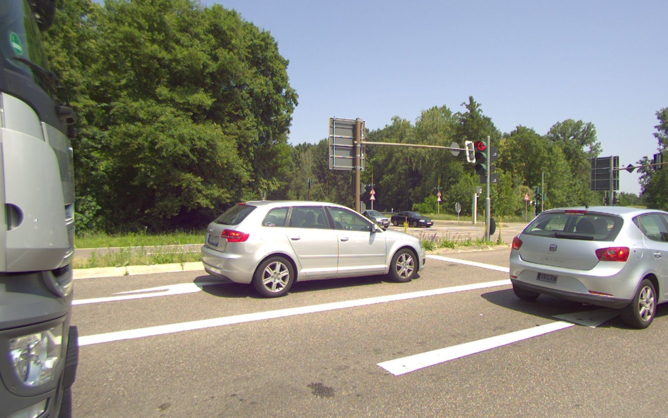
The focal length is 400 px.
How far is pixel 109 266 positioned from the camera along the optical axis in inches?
286

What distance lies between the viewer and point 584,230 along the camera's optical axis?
5.20m

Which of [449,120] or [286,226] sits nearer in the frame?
[286,226]

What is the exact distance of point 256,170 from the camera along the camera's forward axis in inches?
1290

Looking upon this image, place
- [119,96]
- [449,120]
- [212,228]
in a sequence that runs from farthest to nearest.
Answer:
[449,120], [119,96], [212,228]

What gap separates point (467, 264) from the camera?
9171 millimetres

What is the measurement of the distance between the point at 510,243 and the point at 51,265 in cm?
775

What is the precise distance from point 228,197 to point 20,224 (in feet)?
91.1

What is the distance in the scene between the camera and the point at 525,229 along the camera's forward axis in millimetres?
5920

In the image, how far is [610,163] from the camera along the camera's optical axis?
38769mm

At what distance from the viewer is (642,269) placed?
519cm

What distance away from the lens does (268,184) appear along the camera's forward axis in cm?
3371

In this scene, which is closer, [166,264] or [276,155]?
[166,264]

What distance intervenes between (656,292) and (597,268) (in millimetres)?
1166

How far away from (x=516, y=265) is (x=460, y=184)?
196ft

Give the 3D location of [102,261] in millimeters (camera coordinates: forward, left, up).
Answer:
(7469, 4379, -950)

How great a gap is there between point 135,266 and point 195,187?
51.6 ft

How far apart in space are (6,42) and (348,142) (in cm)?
2227

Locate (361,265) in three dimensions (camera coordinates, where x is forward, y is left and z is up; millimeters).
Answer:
(6851, -459, -928)

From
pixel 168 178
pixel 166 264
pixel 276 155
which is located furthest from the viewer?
pixel 276 155

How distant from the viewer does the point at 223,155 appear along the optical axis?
22711 millimetres

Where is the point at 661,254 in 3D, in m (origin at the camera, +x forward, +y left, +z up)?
(5.38, -4.29, -0.58)

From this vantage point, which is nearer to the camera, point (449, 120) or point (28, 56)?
point (28, 56)
